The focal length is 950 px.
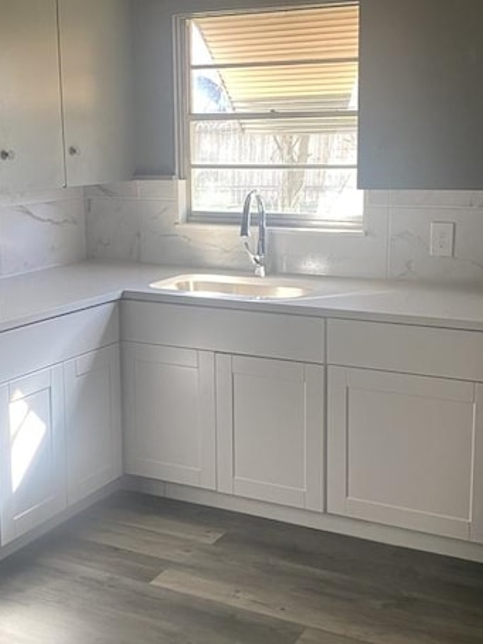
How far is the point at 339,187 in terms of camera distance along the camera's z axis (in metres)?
3.91

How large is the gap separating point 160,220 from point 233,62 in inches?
29.8

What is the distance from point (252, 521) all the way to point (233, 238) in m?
1.22

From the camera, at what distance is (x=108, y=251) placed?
441 cm

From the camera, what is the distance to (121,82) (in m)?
4.03

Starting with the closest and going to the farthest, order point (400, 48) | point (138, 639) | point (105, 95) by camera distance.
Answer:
point (138, 639) < point (400, 48) < point (105, 95)

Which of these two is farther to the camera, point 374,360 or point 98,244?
point 98,244

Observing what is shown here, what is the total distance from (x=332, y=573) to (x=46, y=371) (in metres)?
1.20

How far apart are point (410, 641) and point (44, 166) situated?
2134 millimetres

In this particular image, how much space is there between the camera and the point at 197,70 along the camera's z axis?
4.09 meters

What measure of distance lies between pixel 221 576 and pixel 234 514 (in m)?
0.52

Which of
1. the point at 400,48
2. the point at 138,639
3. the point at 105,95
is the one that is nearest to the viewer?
the point at 138,639

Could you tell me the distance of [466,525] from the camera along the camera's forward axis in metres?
3.19

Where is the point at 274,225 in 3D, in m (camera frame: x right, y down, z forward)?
(0.14, -0.41, 4.02)

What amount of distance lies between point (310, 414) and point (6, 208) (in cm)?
154

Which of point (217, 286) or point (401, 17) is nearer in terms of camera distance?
point (401, 17)

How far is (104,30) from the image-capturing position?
389cm

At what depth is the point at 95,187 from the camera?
4.35 meters

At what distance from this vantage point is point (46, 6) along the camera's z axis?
3542mm

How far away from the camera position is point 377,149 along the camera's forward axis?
3.39 meters

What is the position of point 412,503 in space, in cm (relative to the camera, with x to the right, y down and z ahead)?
(59, 62, 327)

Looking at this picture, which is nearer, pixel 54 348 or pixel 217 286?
pixel 54 348

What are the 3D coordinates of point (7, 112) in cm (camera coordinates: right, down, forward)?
(-84, -76, 339)
